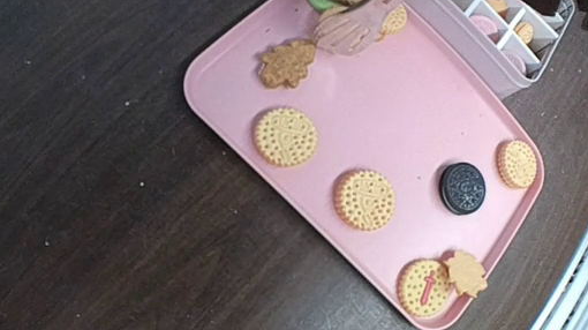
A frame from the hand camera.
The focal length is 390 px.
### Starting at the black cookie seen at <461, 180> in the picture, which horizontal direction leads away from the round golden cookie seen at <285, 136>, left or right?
Right.

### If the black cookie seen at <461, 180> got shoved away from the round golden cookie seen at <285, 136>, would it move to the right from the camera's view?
Yes.

